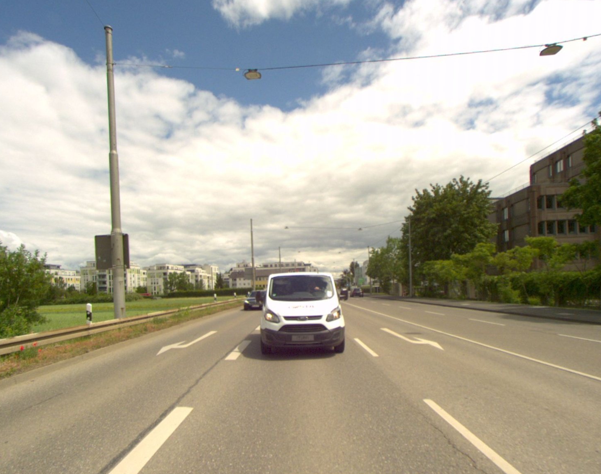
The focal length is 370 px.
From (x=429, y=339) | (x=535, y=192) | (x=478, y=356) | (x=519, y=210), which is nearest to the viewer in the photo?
(x=478, y=356)

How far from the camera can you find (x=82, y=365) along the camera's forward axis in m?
7.94

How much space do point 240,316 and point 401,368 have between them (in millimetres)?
15430

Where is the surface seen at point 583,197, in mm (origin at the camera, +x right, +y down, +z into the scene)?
(13264, -1728, 18216)

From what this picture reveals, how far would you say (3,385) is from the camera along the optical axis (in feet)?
19.4

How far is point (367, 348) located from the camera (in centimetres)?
986

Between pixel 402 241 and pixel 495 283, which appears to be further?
pixel 402 241

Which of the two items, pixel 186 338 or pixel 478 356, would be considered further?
pixel 186 338

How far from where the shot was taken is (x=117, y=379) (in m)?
6.87

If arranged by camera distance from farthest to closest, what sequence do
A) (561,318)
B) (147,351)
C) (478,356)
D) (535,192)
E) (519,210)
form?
(519,210)
(535,192)
(561,318)
(147,351)
(478,356)

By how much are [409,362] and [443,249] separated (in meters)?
39.0

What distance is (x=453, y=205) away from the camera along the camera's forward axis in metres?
43.6

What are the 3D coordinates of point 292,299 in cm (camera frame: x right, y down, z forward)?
(-23, 179, 1036)

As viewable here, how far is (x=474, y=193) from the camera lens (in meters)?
45.5

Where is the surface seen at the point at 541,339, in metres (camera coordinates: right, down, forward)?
(7.43, 3.18, 11.31)

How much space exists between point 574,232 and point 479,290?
69.5 feet

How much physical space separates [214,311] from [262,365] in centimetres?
1524

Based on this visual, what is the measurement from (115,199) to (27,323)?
229 inches

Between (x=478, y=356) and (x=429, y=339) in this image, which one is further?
(x=429, y=339)

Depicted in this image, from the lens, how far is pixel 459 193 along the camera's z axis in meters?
47.7

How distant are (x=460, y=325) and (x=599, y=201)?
9160 millimetres

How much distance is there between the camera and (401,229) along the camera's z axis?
56457mm

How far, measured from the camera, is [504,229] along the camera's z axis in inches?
2060
